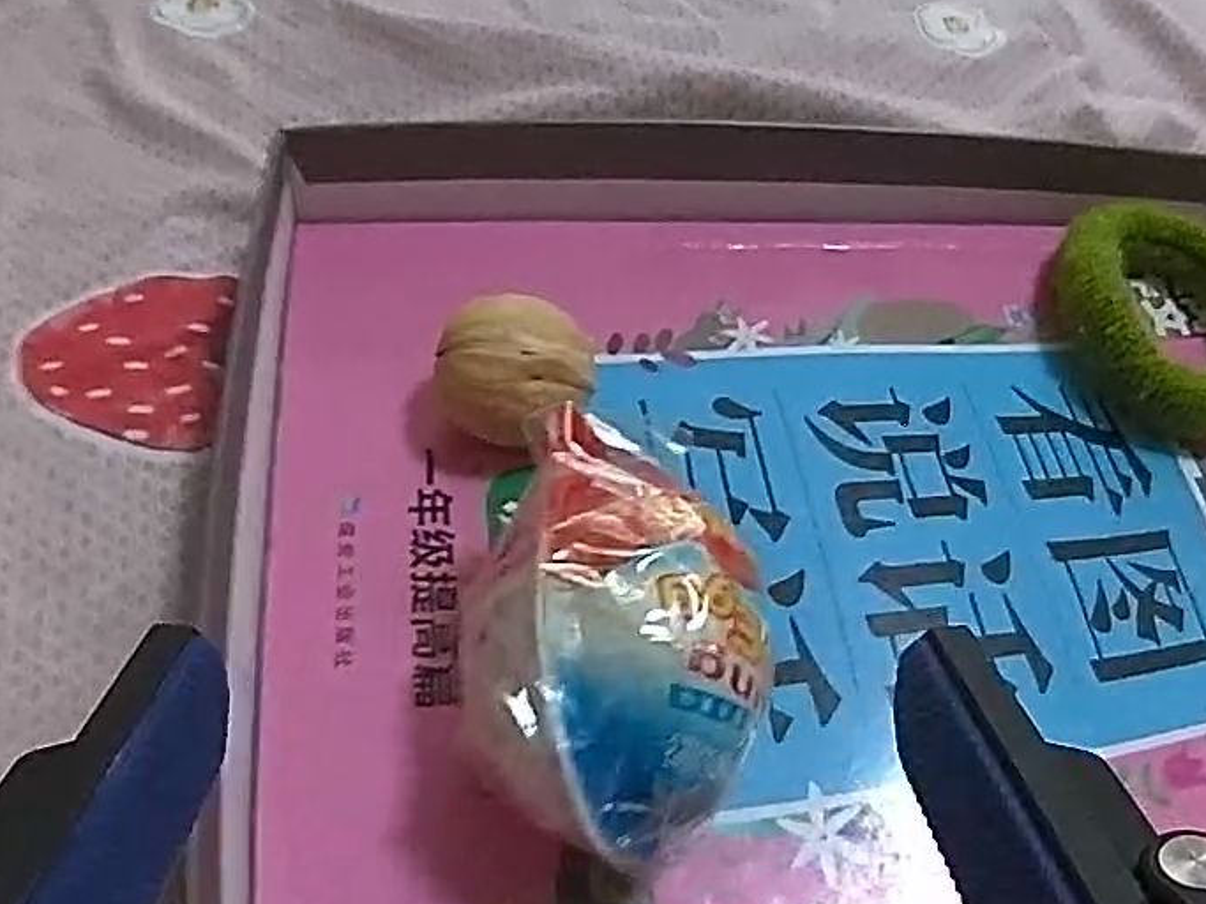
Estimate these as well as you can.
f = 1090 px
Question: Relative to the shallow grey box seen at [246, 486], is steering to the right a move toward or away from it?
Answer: away from

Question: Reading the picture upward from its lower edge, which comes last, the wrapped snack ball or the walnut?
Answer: the walnut

